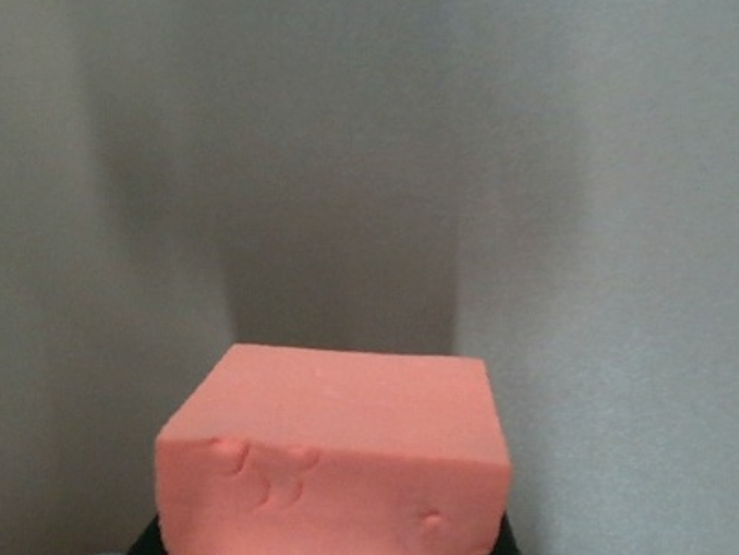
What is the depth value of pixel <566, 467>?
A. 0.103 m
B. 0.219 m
B
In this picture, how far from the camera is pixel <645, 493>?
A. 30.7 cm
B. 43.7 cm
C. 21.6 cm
C
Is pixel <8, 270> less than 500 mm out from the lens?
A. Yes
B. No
A
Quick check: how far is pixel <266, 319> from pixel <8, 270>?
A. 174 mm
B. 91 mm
B
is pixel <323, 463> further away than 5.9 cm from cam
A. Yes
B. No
A
